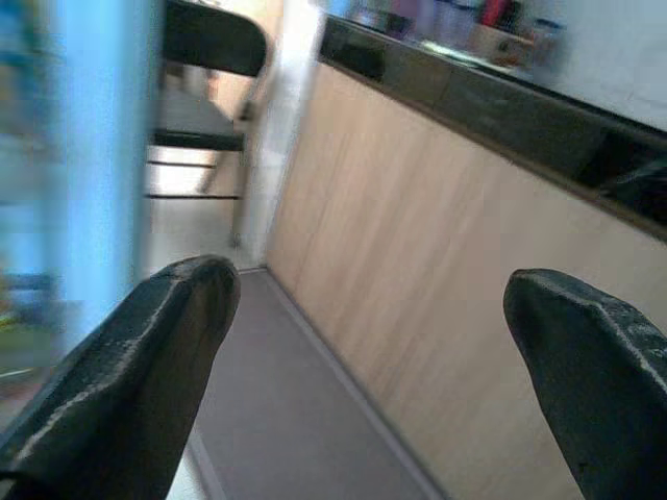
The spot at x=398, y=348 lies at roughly 1022mm from the camera.
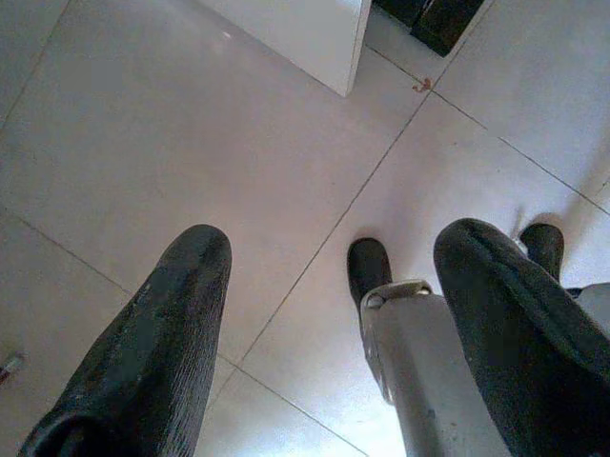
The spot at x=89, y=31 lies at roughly 627mm from the camera.
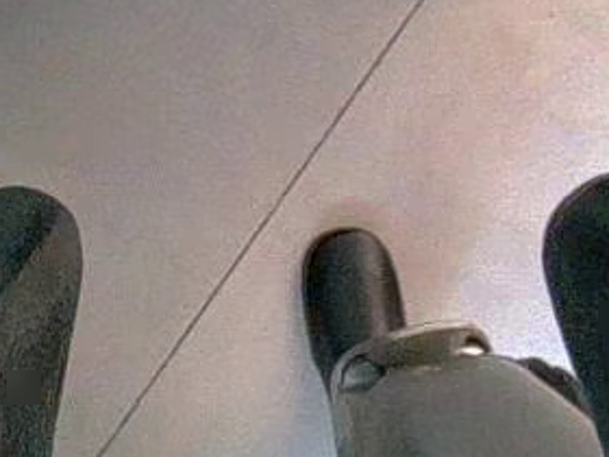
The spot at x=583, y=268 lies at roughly 99mm from the camera.
